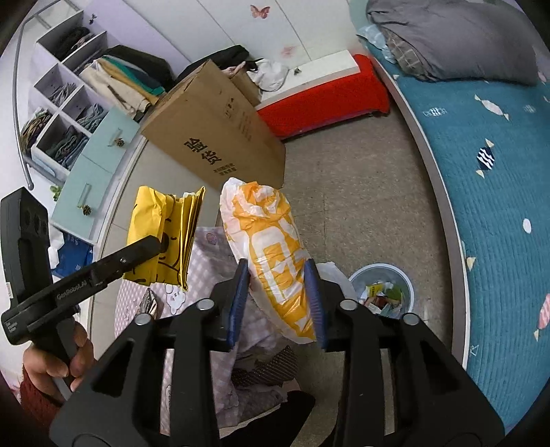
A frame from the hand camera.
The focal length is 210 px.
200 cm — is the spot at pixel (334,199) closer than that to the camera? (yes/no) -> yes
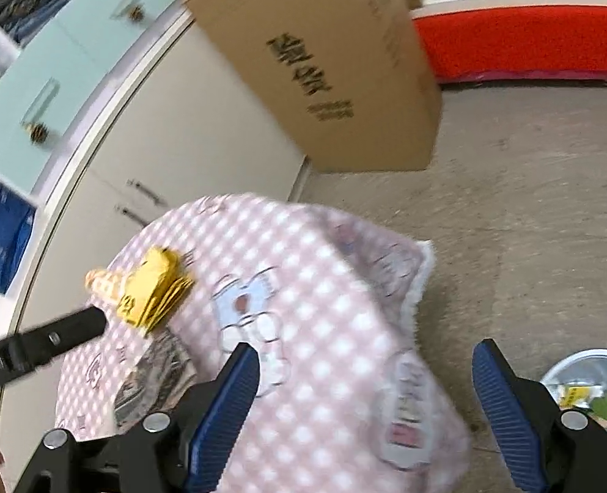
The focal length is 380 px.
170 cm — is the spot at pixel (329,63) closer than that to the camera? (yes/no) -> yes
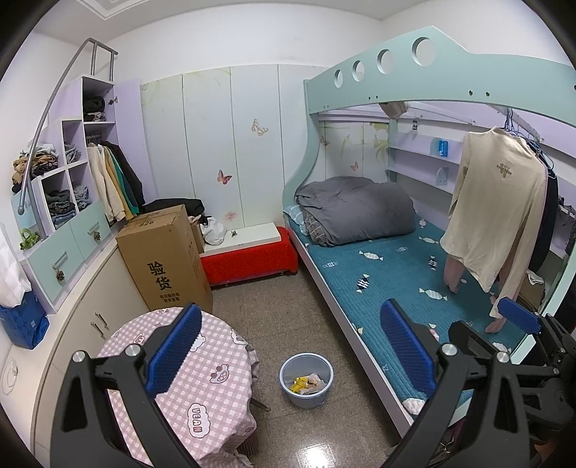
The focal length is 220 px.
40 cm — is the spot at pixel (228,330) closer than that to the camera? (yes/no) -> no
